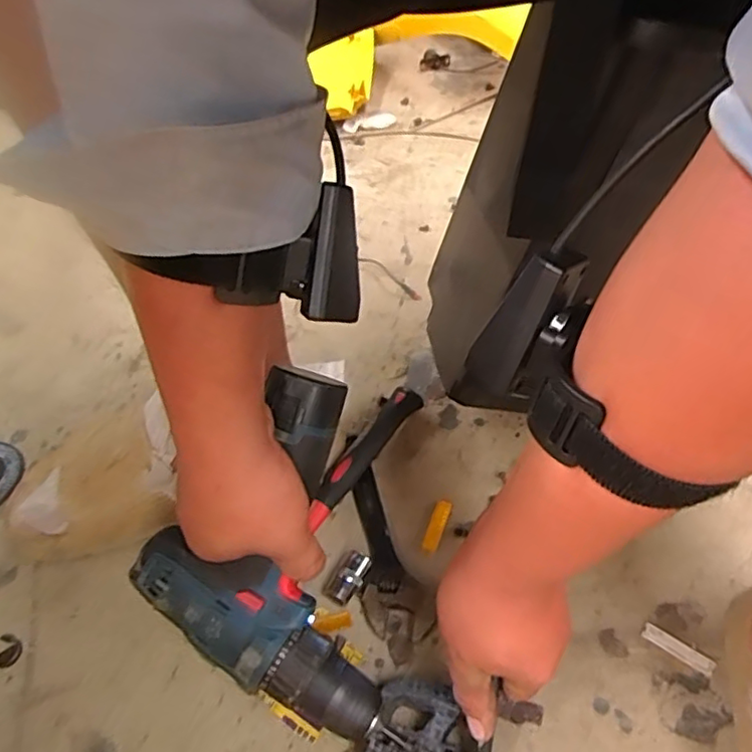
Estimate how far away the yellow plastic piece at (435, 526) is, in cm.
51.0
